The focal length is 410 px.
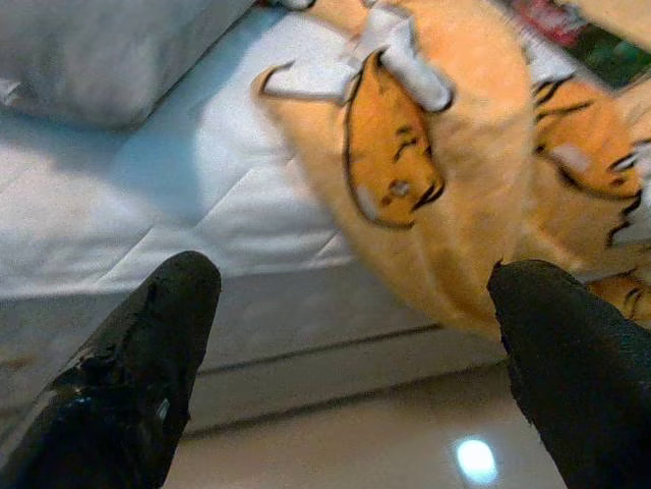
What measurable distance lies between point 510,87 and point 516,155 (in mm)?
72

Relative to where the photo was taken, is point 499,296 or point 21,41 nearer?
point 499,296

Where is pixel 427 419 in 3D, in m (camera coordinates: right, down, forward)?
(0.211, 0.362, 0.840)

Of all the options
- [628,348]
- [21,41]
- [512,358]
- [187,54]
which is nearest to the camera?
[628,348]

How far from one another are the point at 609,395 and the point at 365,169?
336 mm

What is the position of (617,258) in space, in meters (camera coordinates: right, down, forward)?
(0.326, 0.019, 0.455)

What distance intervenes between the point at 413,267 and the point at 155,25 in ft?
1.035

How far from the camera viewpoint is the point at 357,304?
1.701 ft

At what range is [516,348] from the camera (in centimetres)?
9.1

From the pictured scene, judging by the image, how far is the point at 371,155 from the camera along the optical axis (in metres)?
0.385

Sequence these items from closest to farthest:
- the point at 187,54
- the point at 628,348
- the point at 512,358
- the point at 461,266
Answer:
the point at 628,348
the point at 512,358
the point at 187,54
the point at 461,266

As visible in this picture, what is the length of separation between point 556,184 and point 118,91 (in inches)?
15.96

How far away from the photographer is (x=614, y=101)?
0.420 m

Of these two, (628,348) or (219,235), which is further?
(219,235)

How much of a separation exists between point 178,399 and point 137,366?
1.2 centimetres

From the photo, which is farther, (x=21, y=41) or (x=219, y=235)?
(x=219, y=235)

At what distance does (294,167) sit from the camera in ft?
1.341

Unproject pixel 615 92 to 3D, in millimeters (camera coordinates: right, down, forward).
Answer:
(324, -165, 456)

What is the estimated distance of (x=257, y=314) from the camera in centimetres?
48.6

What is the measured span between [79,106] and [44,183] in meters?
0.102

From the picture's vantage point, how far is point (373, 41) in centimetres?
42.9

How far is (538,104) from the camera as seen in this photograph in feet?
1.316

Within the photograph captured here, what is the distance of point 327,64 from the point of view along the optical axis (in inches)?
17.97
